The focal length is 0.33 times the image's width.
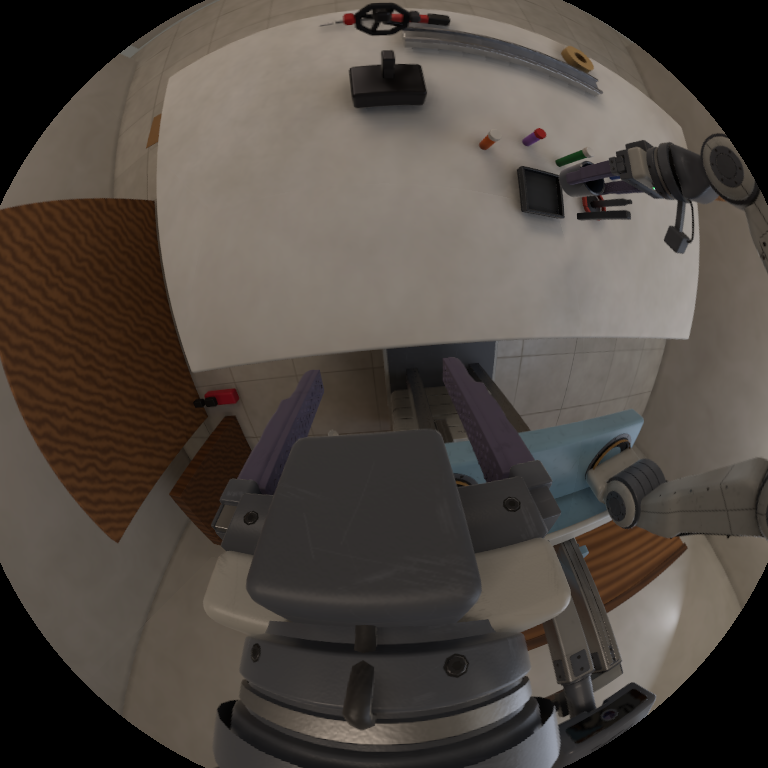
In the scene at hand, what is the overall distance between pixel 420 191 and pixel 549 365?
1478 millimetres

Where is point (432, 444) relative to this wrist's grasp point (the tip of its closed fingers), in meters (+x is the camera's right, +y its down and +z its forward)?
(0.010, 0.017, -0.123)

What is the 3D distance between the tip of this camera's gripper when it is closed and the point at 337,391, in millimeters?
1347

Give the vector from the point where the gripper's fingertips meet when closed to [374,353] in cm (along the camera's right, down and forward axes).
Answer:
(-5.0, -15.9, 121.0)

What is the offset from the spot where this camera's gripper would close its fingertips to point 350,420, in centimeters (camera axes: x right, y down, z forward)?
(-20.9, 23.6, 141.7)

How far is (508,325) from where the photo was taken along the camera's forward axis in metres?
0.48

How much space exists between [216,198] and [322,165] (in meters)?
0.23

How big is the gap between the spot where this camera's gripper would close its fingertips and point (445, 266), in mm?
352

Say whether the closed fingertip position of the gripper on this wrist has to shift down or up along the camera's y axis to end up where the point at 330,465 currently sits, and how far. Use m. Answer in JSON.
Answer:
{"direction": "down", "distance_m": 0.021}

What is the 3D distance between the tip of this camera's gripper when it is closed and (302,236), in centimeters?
37.7

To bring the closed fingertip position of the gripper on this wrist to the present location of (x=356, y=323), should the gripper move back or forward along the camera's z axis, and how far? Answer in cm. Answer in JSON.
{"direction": "forward", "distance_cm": 30.9}

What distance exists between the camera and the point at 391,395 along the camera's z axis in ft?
4.01

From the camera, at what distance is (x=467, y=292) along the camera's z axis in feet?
1.47

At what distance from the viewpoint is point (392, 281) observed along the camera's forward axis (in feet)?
1.45

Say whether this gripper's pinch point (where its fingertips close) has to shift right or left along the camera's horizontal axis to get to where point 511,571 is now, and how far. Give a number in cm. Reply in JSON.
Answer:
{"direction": "right", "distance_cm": 2.7}

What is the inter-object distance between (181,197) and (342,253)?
0.41 meters

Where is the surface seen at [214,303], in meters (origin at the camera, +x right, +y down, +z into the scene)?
(-0.363, -0.172, 0.444)

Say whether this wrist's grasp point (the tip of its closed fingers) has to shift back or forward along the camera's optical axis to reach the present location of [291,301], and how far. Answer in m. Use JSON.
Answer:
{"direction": "forward", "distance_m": 0.285}

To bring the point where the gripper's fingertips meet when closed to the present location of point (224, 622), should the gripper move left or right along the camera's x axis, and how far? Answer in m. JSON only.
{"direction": "left", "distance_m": 0.033}

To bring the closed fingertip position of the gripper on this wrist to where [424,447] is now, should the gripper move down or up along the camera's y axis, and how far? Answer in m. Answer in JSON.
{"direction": "down", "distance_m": 0.018}
